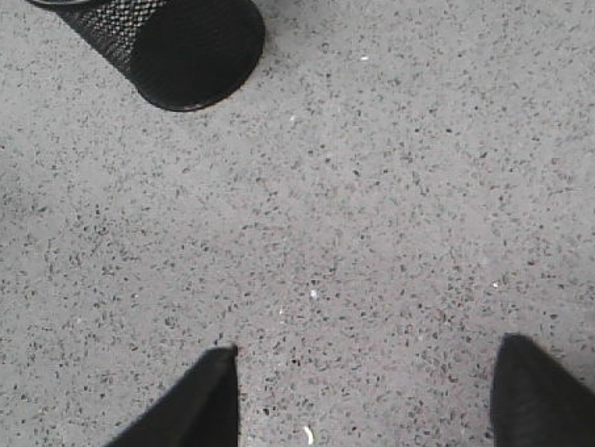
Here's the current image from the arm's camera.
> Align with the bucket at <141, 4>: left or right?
The bucket at <141, 4>? left.
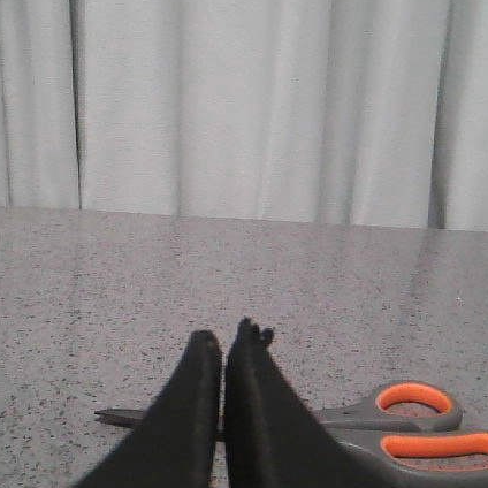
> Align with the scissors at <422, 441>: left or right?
The scissors at <422, 441>? right.
